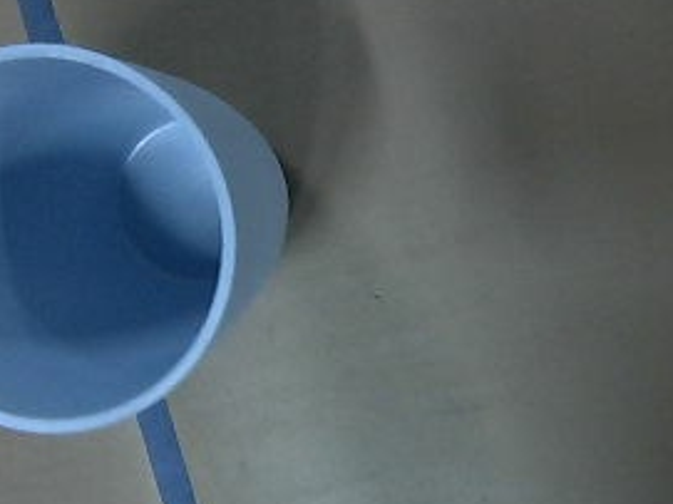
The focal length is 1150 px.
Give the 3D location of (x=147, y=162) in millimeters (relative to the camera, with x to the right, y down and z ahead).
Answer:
(-54, -26, 346)

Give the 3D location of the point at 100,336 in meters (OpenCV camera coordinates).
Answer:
(-0.060, 0.022, 0.310)

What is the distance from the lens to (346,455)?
1.139 feet

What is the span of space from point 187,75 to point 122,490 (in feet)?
0.41

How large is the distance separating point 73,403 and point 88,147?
91 mm

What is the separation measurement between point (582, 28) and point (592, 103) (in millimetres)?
21

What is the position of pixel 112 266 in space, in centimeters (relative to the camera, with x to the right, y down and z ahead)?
(-6.3, 0.4, 34.0)

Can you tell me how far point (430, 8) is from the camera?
12.90 inches

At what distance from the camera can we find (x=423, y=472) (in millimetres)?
344

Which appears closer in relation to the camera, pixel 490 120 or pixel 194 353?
pixel 194 353

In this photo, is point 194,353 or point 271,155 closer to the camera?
point 194,353

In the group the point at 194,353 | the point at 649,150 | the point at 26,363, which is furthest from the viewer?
the point at 649,150

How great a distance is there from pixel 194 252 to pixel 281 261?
25 mm

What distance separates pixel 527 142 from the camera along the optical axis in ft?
1.07

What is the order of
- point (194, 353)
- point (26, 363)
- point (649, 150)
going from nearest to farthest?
point (194, 353) < point (26, 363) < point (649, 150)

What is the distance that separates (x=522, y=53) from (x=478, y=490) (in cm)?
12.9

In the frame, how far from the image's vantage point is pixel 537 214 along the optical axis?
32.9 centimetres

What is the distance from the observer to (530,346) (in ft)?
1.09

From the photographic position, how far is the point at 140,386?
25.9cm

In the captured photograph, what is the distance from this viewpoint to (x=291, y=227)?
1.125 ft

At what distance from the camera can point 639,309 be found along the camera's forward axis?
1.071ft

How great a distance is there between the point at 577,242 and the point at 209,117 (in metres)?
0.12
